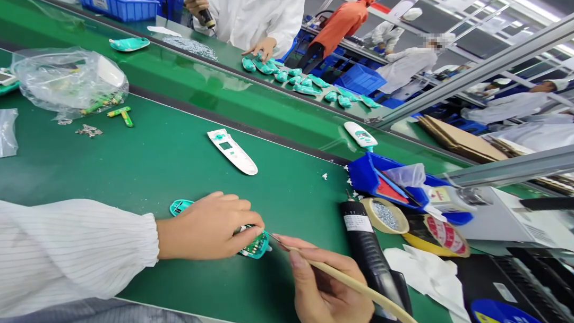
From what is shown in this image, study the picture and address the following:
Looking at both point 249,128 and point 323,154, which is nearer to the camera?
point 249,128

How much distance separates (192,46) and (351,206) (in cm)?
78.8

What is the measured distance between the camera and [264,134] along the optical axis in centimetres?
38.9

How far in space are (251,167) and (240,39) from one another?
95.7 centimetres

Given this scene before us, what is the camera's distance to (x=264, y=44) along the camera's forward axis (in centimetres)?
61.0

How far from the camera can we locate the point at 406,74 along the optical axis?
11.161 feet

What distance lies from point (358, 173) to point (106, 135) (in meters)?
0.499

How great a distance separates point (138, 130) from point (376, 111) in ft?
3.424

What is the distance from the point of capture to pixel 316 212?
34.4 centimetres

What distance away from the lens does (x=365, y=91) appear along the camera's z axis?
3173 millimetres

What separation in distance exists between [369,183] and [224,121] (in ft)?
1.078

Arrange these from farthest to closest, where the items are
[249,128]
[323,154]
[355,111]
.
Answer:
[355,111] → [323,154] → [249,128]

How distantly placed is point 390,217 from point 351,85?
3262 mm

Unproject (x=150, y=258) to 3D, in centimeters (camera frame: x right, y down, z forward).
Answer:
(-11.2, 11.2, 11.9)

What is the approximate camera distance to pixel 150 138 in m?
0.216

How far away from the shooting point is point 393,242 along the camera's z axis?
1.378ft

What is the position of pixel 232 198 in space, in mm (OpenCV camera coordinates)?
(-69, 65, 216)

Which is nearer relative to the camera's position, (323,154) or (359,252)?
(359,252)

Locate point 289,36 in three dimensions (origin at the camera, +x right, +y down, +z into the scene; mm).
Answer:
(14, -755, 778)

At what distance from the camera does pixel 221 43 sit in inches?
28.57

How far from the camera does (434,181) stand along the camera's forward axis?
54.0 cm

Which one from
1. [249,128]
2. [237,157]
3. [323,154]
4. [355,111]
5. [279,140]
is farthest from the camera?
[355,111]
